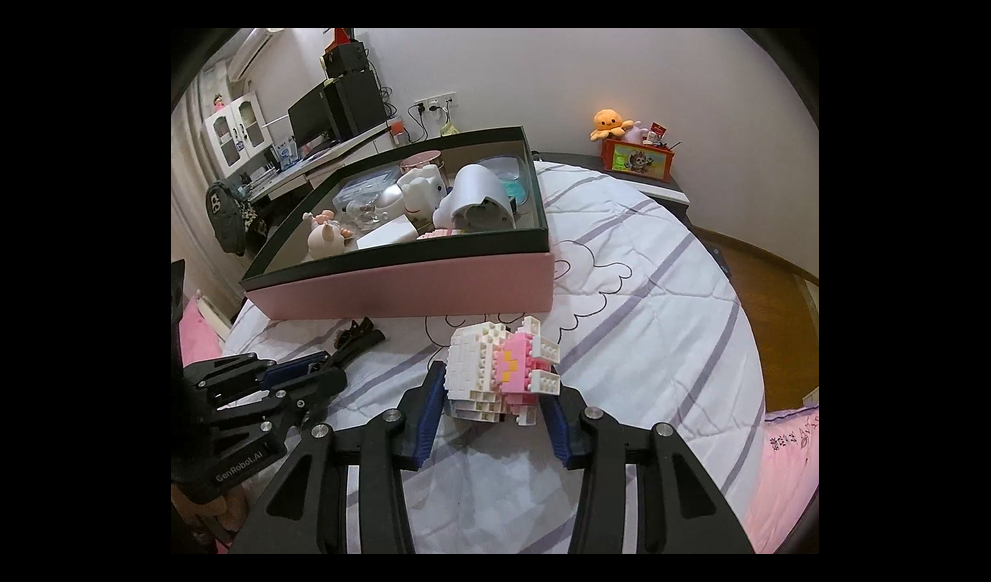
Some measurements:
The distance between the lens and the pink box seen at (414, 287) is 14 centimetres.
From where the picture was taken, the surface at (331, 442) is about 6 centimetres away.
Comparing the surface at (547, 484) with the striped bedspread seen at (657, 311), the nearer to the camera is the surface at (547, 484).
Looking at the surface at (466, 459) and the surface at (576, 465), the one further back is the surface at (466, 459).
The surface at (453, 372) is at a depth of 10 centimetres.
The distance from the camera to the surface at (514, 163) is 24 centimetres.
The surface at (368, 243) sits 18 centimetres from the camera.
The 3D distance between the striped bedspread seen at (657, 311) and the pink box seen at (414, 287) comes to 15 centimetres.
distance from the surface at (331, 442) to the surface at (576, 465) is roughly 8 centimetres
